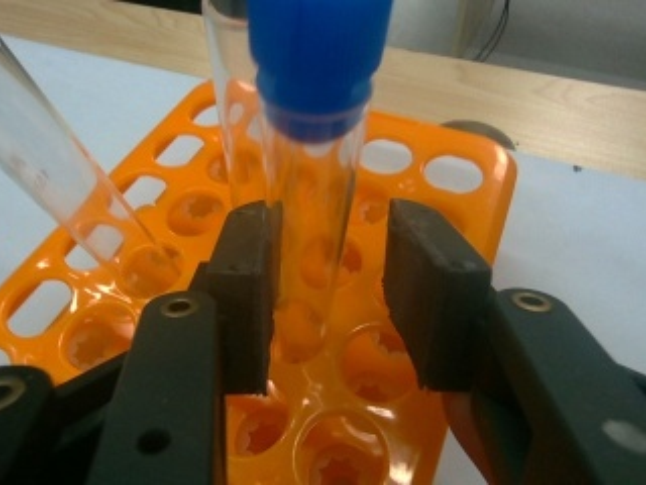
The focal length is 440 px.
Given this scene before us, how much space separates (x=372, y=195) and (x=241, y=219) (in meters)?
0.060

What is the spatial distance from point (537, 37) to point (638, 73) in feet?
1.050

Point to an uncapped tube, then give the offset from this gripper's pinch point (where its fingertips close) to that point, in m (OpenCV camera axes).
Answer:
[23, 142], offset (-0.056, -0.024, -0.037)

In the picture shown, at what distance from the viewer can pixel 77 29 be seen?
0.349 metres

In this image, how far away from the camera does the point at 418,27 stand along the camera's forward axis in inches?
60.36

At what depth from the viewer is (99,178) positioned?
0.091 metres

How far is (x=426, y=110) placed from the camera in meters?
0.266

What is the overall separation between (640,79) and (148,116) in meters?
1.564

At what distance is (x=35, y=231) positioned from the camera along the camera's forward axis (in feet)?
0.641

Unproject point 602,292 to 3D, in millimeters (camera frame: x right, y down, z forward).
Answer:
(103, 18, 168)

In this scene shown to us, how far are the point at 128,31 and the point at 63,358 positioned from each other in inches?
12.74

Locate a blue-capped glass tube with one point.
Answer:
[315,152]

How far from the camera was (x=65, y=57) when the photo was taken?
0.943ft

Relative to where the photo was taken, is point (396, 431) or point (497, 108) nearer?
point (396, 431)

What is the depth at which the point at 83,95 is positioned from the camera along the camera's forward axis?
0.850 feet

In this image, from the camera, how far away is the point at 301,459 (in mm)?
92

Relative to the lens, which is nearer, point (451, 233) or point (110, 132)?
point (451, 233)

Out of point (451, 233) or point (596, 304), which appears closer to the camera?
point (451, 233)

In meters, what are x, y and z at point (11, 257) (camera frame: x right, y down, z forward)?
(-0.139, 0.007, 0.187)
